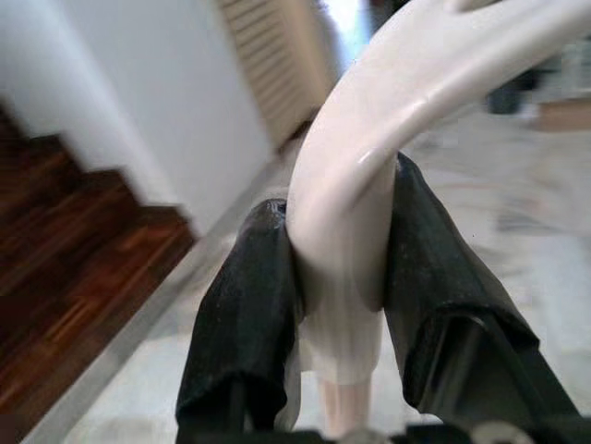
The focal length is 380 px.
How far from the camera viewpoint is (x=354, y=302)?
0.079 metres

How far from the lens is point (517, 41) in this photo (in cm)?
7.6

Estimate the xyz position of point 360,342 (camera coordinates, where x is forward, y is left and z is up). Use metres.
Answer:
(0.095, -0.016, -0.032)

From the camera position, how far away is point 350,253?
68mm

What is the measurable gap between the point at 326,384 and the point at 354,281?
55mm

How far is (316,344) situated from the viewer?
0.310ft

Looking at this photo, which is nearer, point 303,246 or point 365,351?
point 303,246

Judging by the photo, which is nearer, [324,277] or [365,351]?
[324,277]

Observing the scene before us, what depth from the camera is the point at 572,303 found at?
0.851 meters

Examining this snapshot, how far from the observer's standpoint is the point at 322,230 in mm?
65

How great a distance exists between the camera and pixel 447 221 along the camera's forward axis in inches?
2.81

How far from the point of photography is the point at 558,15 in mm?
72

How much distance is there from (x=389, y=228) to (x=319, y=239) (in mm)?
14

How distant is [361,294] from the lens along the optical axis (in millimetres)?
77

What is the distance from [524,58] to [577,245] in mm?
1063

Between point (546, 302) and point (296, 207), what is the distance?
100.4cm

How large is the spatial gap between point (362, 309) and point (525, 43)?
0.211 ft

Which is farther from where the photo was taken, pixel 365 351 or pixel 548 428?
pixel 365 351

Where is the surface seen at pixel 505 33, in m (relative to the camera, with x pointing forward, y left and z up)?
(0.077, -0.043, 0.038)

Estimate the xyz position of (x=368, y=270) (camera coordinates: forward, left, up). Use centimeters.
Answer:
(7.2, -1.4, -1.0)
